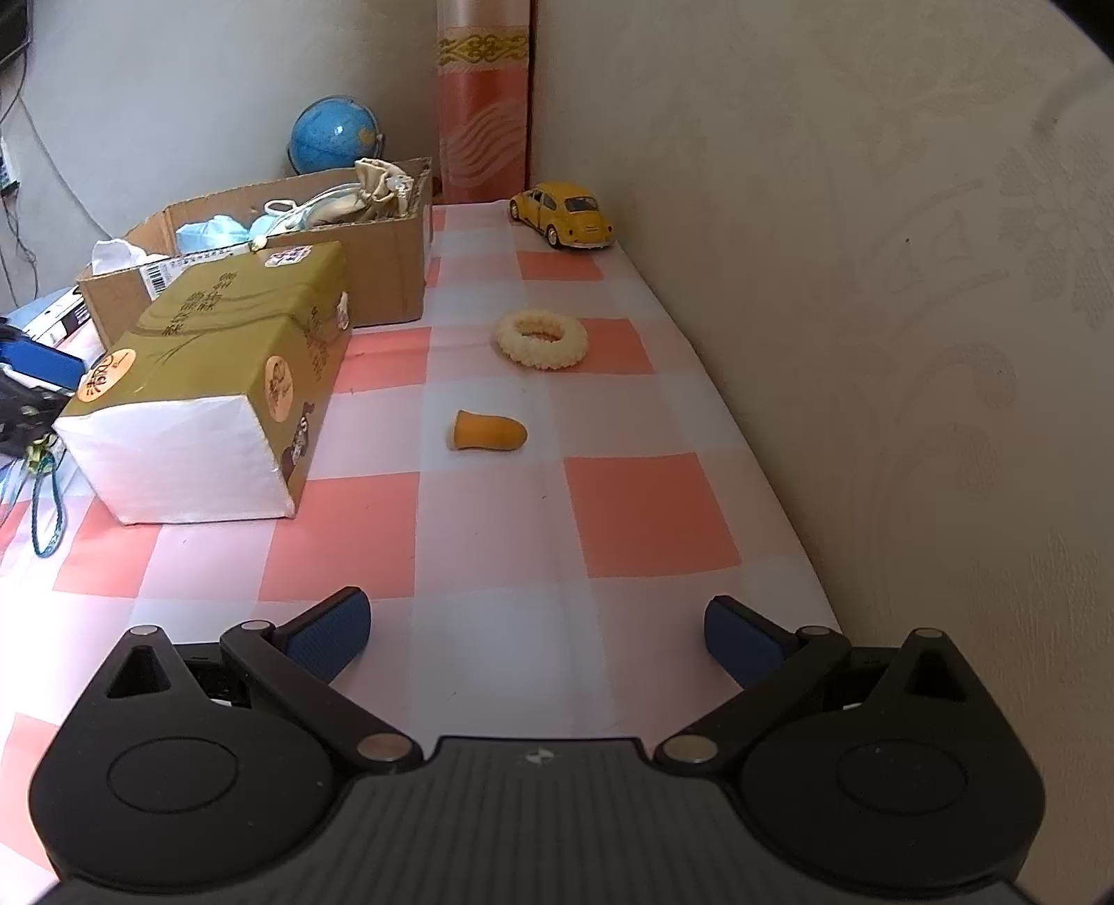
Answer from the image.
| the fluffy cream scrunchie at column 516, row 334 physical width | 4.6 cm |
| the yellow toy car at column 562, row 211 depth value | 34.9 cm |
